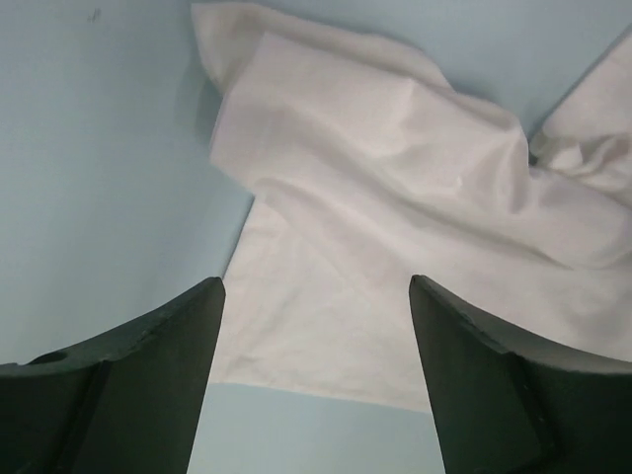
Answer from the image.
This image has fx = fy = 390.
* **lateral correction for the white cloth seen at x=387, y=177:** right: 4.8cm
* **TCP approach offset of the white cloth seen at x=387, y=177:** 11.4cm
